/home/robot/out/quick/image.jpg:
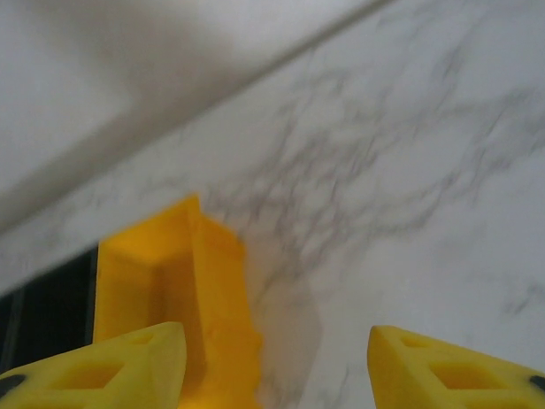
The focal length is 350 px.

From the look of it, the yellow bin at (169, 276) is 384 mm from the camera.
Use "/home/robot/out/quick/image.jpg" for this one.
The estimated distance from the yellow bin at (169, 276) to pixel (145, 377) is 331 mm.
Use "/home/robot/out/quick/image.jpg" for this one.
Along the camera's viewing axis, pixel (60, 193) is 575 mm out.
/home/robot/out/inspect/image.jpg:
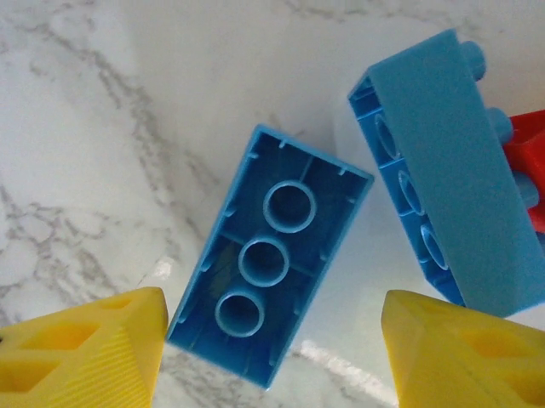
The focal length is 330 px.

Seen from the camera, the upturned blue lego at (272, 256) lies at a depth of 93 mm.
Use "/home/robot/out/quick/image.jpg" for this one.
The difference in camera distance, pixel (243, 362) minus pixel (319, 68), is -133 mm.
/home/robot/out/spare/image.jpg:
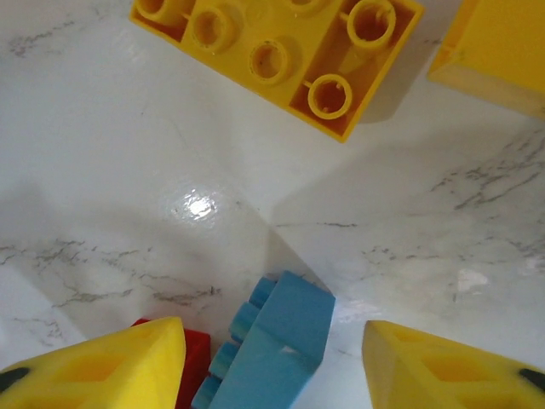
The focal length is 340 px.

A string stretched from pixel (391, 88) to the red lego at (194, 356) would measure 106 mm.
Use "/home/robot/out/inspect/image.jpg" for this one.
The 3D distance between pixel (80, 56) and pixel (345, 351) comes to 130 mm.
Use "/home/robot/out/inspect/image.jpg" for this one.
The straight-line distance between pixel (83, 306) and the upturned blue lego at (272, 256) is 48 mm.
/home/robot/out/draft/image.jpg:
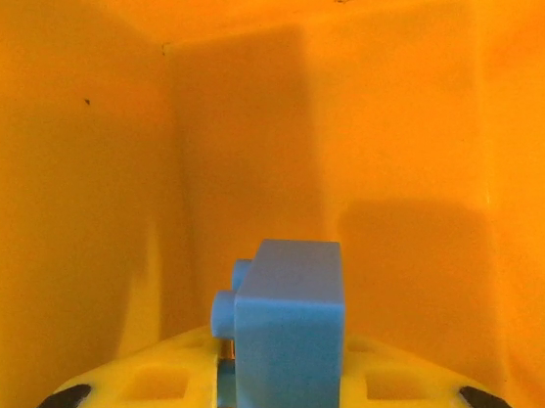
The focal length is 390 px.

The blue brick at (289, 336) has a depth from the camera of 67 mm.
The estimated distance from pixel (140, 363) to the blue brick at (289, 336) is 29 mm.
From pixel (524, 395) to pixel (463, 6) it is 114 mm.
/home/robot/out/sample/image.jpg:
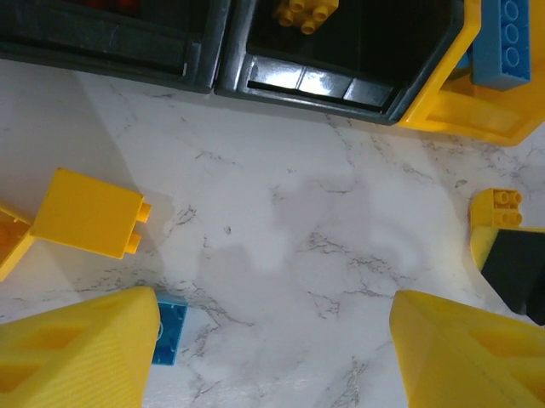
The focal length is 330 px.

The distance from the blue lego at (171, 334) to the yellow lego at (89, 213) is 72 mm.
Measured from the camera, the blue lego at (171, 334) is 168 mm away.
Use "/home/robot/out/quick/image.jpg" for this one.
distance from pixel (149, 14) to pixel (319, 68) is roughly 197 mm
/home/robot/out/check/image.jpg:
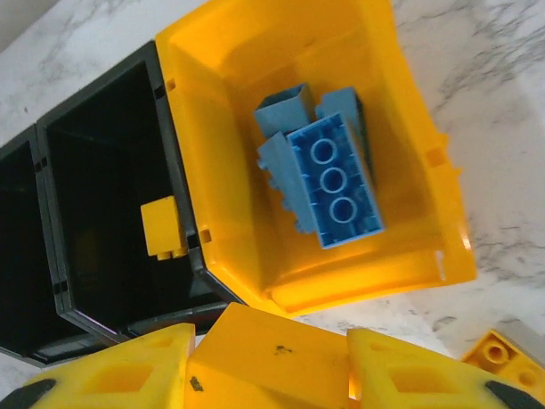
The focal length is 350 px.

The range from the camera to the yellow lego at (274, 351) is 86 mm.
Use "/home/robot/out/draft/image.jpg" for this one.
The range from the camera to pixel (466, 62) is 113 mm.
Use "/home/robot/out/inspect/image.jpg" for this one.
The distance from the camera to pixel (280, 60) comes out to 101 mm.
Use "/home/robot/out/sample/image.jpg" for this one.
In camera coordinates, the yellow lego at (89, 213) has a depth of 148 mm.
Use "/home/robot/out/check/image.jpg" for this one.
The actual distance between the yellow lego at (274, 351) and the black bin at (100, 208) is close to 225 mm.
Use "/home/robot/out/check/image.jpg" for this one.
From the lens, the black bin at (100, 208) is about 265 mm away.
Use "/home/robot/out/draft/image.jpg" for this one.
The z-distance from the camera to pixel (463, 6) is 111 mm.
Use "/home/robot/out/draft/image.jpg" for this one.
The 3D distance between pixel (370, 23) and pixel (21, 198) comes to 105 mm.
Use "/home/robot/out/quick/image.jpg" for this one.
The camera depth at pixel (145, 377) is 68 mm.
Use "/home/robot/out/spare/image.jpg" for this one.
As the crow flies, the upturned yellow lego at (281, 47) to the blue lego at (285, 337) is 67 mm.
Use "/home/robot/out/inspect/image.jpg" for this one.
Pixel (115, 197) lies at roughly 111 mm from the camera.
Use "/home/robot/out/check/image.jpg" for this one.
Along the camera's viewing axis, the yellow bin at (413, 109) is 144 mm out.
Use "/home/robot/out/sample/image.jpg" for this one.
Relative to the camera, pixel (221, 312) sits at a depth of 199 mm.
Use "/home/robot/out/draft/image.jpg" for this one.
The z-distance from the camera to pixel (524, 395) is 109 mm.
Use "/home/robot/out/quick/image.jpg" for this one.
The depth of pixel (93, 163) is 536 mm.
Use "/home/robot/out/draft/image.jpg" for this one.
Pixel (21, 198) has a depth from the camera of 75 mm.
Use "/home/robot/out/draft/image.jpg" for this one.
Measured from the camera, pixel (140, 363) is 72 mm away.
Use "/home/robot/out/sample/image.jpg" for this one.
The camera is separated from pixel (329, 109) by 199 mm.
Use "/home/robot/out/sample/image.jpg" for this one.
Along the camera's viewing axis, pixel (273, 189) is 215 mm out.
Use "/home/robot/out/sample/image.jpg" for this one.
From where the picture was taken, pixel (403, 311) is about 86 mm away.
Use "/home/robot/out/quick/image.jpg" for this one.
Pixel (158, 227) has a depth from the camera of 327 mm.
